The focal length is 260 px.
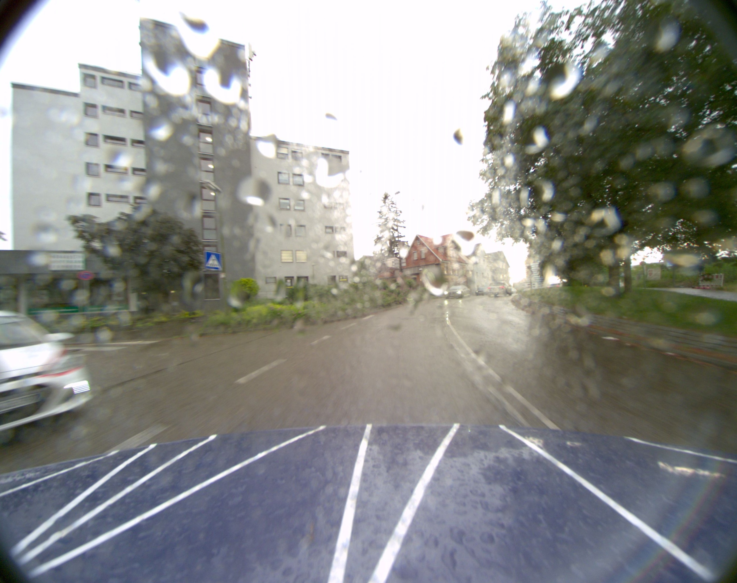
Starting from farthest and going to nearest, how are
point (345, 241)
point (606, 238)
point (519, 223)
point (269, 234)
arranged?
point (345, 241) → point (269, 234) → point (519, 223) → point (606, 238)

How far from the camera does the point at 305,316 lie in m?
11.9

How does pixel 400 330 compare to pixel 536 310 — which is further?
pixel 536 310

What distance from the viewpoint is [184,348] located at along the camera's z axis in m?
8.65

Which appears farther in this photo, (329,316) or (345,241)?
(345,241)

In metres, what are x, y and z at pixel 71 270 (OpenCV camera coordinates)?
(-18.89, -1.54, 16.39)

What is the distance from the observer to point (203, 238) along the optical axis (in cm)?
2395

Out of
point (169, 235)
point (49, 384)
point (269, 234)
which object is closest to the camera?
point (49, 384)

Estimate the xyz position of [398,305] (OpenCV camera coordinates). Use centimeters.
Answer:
(218, 88, 1960)

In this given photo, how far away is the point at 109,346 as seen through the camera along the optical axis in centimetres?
965

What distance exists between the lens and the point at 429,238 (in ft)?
149

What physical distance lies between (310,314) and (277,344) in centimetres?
411

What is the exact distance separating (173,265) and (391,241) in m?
48.7

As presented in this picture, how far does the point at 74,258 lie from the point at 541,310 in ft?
90.6

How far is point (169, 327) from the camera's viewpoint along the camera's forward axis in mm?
13043

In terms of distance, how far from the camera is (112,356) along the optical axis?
7841 millimetres

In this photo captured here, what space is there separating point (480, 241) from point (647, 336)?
166ft

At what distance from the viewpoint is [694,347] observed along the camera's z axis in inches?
209

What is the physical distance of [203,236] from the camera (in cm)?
2400

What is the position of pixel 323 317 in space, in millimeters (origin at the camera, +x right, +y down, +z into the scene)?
(-2168, 1079, 12023)

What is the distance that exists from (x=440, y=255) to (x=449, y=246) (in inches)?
113

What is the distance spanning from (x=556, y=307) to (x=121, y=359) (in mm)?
16057

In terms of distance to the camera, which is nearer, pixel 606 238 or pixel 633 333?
pixel 633 333
